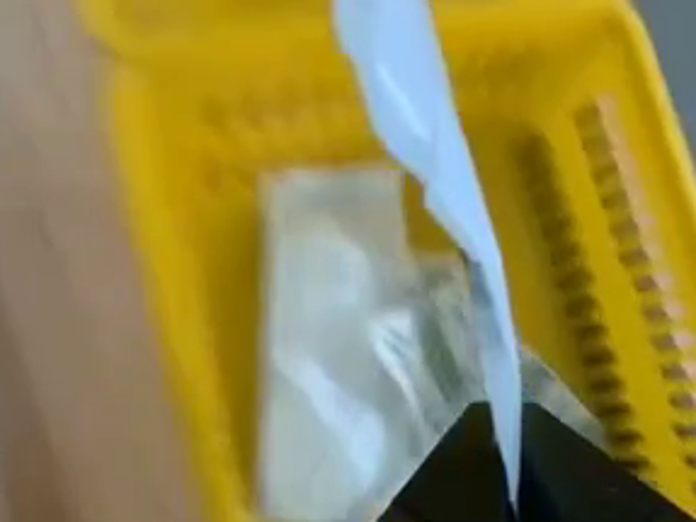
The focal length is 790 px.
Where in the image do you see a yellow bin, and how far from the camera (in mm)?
(668,321), 171 mm

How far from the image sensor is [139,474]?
0.578 ft

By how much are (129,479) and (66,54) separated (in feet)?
0.326

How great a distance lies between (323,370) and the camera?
175 millimetres

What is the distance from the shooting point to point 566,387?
7.55 inches

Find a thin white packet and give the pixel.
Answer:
(413,91)

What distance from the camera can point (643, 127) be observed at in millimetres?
168

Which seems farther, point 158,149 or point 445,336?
point 445,336

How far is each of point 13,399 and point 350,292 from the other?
0.246 ft

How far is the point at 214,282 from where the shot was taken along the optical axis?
7.30 inches

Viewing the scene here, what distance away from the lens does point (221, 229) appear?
7.44 inches

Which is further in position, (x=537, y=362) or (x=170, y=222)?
(x=537, y=362)

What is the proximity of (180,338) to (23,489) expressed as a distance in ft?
0.214

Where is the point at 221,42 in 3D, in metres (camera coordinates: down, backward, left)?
(-0.037, -0.140, 0.021)

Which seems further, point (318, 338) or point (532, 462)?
point (318, 338)

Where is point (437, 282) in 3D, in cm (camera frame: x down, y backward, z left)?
(0.5, -18.6, -2.2)

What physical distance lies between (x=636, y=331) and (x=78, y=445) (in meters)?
0.128

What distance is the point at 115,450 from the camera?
176 mm

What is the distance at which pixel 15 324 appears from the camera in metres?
0.178
